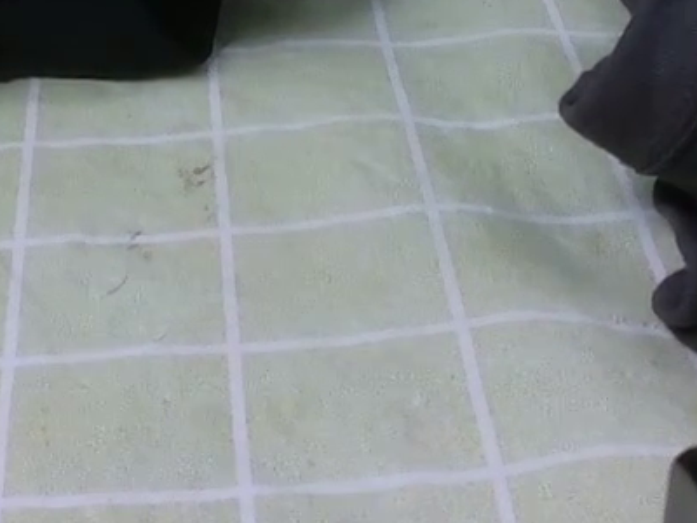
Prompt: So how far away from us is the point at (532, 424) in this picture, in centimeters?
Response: Looks like 31.8 centimeters.

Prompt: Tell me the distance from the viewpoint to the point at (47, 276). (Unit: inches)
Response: The camera is 13.7 inches from the point at (47, 276).

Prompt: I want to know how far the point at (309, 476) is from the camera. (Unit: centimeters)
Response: It's about 30.6 centimeters away.

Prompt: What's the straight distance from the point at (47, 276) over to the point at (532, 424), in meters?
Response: Around 0.111 meters.

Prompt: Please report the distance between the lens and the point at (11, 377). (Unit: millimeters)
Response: Its depth is about 324 millimeters.

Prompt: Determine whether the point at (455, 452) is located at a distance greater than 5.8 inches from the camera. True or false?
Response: true

